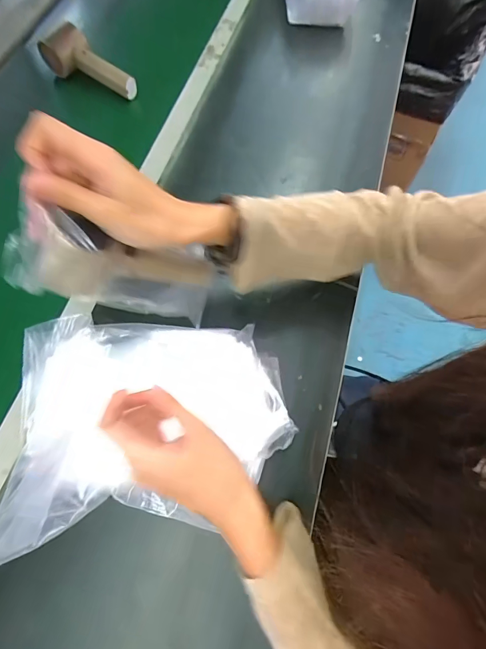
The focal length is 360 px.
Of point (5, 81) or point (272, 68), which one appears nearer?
point (272, 68)

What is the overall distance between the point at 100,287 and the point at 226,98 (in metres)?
0.437

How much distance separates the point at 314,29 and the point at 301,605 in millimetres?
834

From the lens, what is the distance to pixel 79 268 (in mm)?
293

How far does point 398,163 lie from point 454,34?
0.385m

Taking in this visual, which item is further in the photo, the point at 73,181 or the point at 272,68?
the point at 272,68

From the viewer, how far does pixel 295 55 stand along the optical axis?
63.6 centimetres

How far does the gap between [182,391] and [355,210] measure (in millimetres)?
269

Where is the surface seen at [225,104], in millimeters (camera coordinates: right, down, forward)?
(-28, -353, 574)

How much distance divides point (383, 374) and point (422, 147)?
2.250 ft

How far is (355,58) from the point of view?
659 mm

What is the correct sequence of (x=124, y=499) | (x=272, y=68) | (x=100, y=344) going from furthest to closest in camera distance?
1. (x=272, y=68)
2. (x=100, y=344)
3. (x=124, y=499)

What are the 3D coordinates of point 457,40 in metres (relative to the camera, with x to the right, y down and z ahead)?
(0.615, -0.814, 1.027)

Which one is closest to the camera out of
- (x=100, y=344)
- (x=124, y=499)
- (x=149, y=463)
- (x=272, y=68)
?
(x=149, y=463)

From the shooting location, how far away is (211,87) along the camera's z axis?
0.568m

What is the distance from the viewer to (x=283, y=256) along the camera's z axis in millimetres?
350

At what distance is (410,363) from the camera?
1.179 metres

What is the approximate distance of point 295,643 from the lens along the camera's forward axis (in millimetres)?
254

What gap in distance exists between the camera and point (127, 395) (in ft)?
0.876

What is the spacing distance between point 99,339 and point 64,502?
0.575ft

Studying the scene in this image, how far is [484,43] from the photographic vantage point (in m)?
0.891

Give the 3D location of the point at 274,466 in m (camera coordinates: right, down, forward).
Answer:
(0.035, 0.160, 0.402)

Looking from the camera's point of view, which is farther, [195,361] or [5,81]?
[5,81]
